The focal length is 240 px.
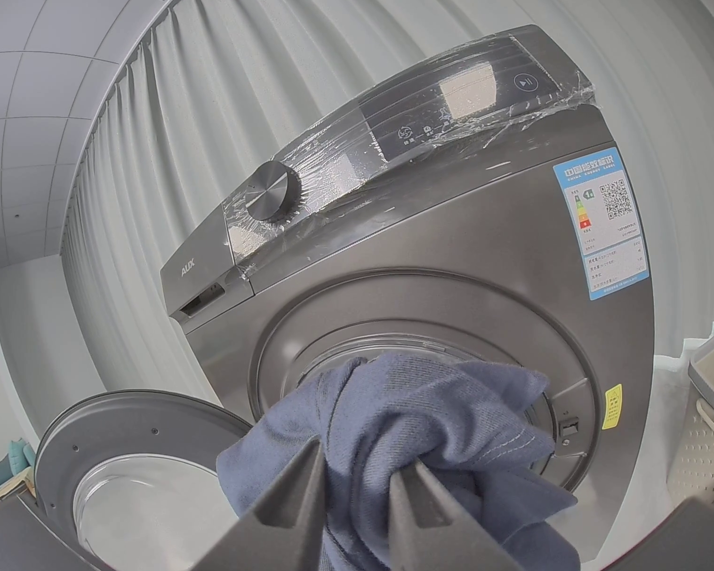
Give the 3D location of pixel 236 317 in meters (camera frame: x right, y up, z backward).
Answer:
(-0.156, -0.039, -0.294)

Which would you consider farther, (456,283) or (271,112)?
(271,112)

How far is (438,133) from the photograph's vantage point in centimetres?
16.6

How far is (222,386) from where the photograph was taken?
13.85 inches

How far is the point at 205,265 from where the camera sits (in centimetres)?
28.6

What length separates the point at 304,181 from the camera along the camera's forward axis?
0.217 m

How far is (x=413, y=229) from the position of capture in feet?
0.644

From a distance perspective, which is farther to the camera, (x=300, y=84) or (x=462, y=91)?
(x=300, y=84)

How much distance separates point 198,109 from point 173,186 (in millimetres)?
400

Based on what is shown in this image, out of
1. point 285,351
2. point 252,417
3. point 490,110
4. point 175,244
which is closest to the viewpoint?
point 490,110

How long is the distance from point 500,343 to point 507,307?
3.5 cm

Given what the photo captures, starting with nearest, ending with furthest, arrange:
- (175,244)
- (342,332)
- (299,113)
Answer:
(342,332) → (299,113) → (175,244)

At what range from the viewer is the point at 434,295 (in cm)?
20.8

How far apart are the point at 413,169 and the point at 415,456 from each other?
18.8 cm

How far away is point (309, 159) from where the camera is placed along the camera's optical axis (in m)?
0.214

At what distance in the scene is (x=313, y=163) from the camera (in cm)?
21.3

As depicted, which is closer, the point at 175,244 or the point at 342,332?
the point at 342,332

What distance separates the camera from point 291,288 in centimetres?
25.2

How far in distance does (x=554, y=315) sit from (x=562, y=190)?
0.100 meters

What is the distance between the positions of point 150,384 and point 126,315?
1.937 feet

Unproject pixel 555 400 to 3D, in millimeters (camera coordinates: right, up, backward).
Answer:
(197, -109, -184)

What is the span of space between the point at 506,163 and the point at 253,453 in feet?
0.799

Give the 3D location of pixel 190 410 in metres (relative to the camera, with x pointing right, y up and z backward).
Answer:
(-0.226, -0.167, -0.265)
